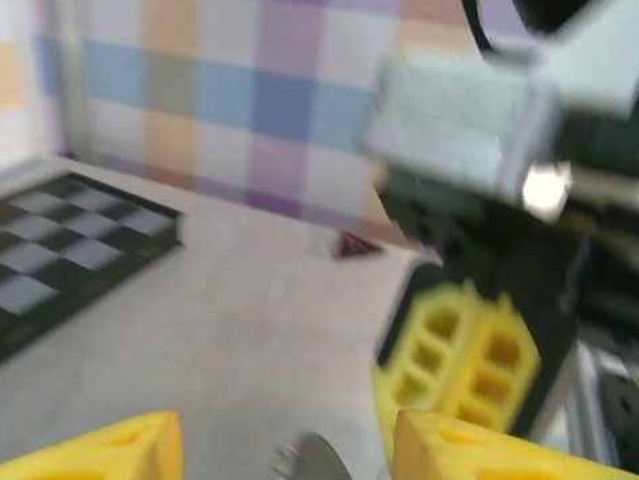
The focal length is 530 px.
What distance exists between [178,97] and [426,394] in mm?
690

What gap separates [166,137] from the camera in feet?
2.59

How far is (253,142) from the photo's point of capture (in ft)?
2.47

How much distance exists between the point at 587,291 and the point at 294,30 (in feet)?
1.93

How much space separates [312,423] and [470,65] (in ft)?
1.13

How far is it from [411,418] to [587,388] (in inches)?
18.04

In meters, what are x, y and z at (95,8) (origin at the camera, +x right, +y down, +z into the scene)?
(-0.322, -0.332, 0.732)

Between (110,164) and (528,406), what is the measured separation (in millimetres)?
822

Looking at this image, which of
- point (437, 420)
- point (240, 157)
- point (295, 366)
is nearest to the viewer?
point (437, 420)

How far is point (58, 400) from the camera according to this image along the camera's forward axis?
0.38 metres

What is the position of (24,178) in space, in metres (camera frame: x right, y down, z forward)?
(-0.415, -0.086, 0.712)

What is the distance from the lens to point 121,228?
21.07 inches

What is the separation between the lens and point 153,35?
72.5 centimetres

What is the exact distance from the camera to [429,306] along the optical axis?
0.17 meters

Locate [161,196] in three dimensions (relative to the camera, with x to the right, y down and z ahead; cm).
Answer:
(-21.3, -5.9, 69.6)

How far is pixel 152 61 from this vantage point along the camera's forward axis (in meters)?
0.74

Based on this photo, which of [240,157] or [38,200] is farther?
[240,157]

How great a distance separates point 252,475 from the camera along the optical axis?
1.171 feet

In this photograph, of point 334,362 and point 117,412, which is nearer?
point 117,412

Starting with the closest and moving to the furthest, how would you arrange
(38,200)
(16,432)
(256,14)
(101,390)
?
(16,432) < (101,390) < (38,200) < (256,14)

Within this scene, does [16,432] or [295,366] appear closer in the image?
[16,432]

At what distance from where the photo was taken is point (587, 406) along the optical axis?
1.499 ft

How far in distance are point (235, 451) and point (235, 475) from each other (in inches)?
0.75
